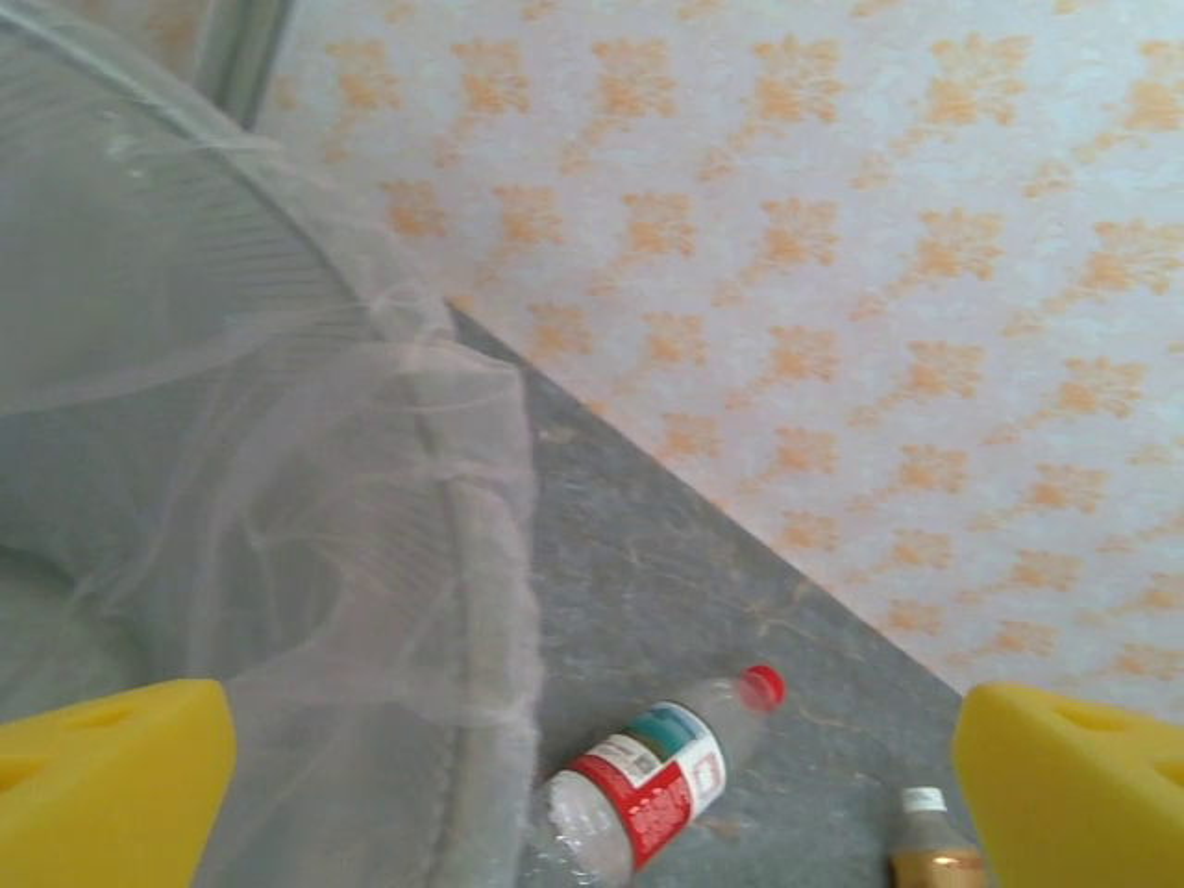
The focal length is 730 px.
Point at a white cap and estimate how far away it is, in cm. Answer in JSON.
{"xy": [918, 800], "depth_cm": 56.2}
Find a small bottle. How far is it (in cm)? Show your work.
Position in the image: (626, 796)
Endpoints: (615, 735), (693, 819)
Apparent size = √((693 - 615)² + (819 - 735)²) = 115 px
Physical size ≈ 6.5 cm
Distance from the camera = focal length · physical size / apparent size = 730 · 6.5 / 115 = 41.3 cm
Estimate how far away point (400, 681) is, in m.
0.149
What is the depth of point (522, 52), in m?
0.450
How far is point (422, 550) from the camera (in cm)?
15.5
